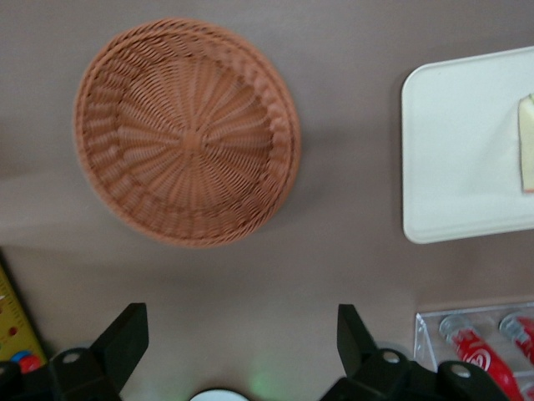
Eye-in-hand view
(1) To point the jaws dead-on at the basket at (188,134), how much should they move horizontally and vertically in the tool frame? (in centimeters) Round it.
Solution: Shift 10 cm left and 10 cm up.
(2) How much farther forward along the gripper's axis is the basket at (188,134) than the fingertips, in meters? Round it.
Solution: I'd say 0.31 m.
